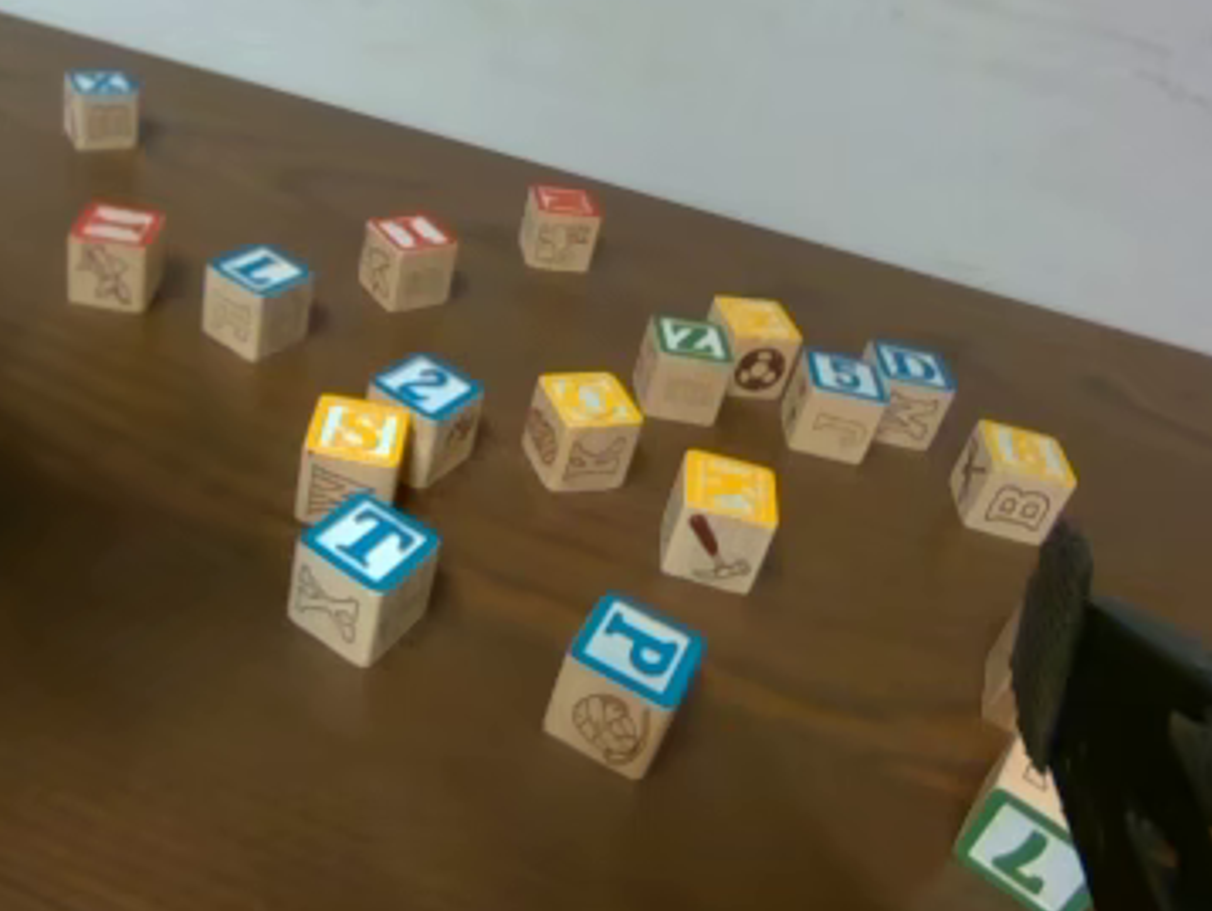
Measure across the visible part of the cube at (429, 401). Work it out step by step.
Physical span ≈ 4.1 cm
Edges: (410, 356), (456, 465)
Apparent span = √((456 - 410)² + (465 - 356)²) = 118 px
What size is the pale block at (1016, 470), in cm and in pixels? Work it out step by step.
Physical span ≈ 3.9 cm
Edges: (999, 532), (1027, 431)
Apparent span = √((1027 - 999)² + (532 - 431)²) = 105 px
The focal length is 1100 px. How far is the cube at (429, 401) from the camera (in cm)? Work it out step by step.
Depth = focal length × physical span / apparent span = 1100 × 4.1 / 118 = 38.2 cm
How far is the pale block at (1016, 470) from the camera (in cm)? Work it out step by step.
Depth = focal length × physical span / apparent span = 1100 × 3.9 / 105 = 40.9 cm
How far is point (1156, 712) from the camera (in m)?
0.077
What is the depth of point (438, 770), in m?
0.283
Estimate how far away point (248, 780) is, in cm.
27.1
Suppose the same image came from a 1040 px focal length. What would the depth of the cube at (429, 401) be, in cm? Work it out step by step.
Depth = focal length × physical span / apparent span = 1040 × 4.1 / 118 = 36.1 cm
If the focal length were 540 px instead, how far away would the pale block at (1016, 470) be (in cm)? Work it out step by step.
Depth = focal length × physical span / apparent span = 540 × 3.9 / 105 = 20.1 cm
